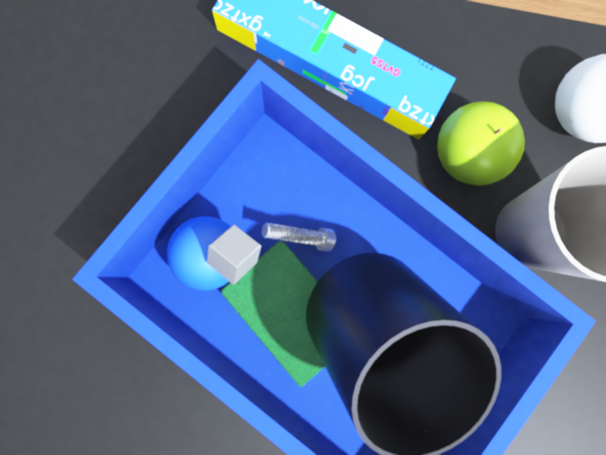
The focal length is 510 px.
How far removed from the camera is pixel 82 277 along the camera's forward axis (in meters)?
0.348

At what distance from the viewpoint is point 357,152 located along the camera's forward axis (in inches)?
14.34

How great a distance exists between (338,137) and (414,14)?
171mm

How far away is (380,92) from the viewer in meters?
0.411

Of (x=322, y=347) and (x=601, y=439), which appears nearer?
(x=322, y=347)

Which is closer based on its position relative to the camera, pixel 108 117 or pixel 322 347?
pixel 322 347

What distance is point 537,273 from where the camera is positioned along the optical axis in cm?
43.6

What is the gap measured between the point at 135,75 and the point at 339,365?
30.2 centimetres

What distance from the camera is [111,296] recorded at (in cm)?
34.7

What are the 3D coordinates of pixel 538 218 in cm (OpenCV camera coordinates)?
(15.6, -0.6, 34.2)

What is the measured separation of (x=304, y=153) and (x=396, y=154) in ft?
0.259

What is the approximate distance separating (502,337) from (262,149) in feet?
0.834

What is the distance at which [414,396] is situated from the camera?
1.144 ft

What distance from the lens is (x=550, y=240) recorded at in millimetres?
330

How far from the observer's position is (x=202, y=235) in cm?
37.2

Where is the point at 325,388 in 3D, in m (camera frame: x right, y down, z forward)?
(0.018, 0.130, 0.416)

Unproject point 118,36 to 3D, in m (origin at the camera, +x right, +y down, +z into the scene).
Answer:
(-0.159, -0.165, 0.445)

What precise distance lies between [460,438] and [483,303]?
0.149 metres

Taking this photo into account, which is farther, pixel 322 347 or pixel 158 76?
pixel 158 76

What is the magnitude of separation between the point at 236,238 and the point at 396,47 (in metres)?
0.205

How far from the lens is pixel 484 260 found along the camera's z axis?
0.371 m
